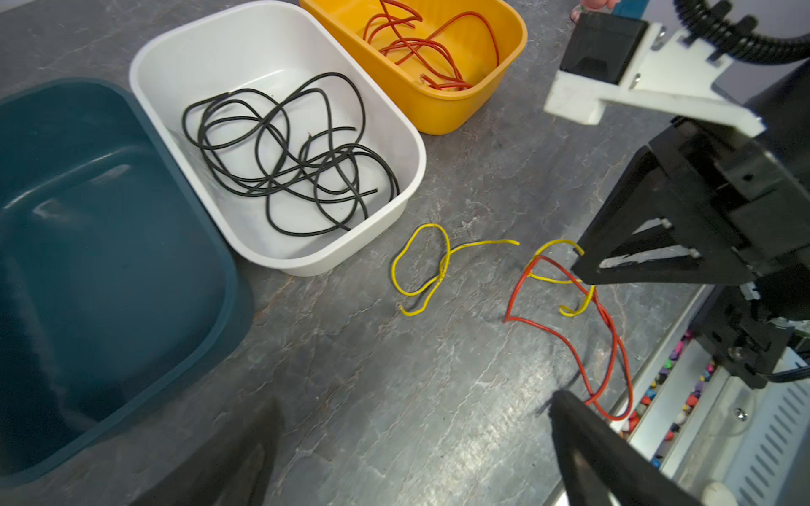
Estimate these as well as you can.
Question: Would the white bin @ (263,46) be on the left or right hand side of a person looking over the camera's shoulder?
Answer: left

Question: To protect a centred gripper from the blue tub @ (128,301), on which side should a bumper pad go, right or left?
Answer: left

